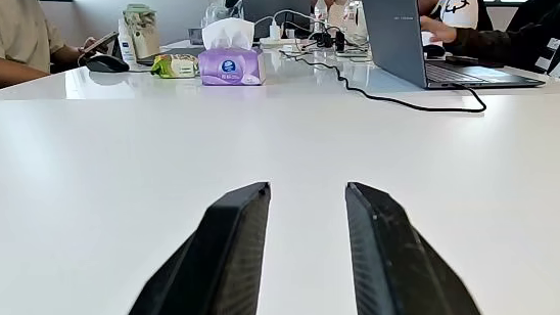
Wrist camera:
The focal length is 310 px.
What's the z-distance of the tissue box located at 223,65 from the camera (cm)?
Roughly 60.5 cm from the viewpoint.

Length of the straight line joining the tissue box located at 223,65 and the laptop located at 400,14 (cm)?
Just about 36.1 cm.

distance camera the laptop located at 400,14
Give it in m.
0.610 m or so.

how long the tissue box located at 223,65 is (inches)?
I make the tissue box located at 223,65 about 4.7 in.

